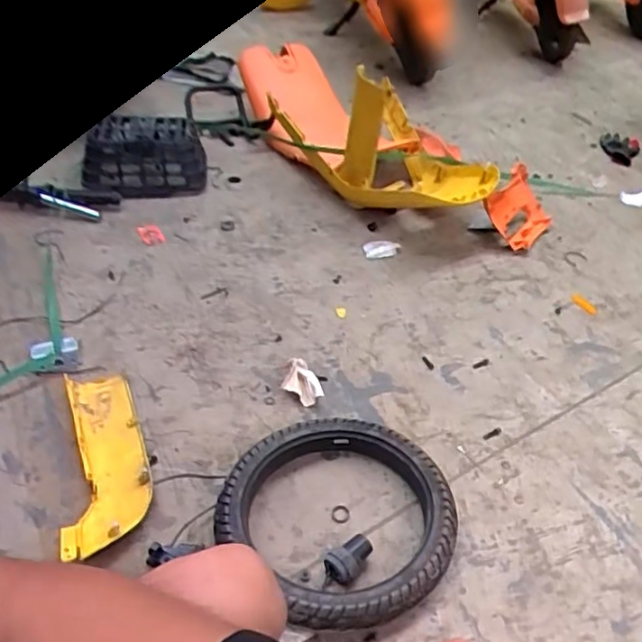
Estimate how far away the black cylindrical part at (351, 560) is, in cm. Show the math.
Edge pixels: (326, 575), (372, 547)
Physical span ≈ 8.2 cm
Span in pixels = √((372 − 326)² + (575 − 547)²) = 54 px
Focal length ≈ 610 px
Depth = focal length × physical span / span in pixels = 610 × 8.2 / 54 = 92.6 cm
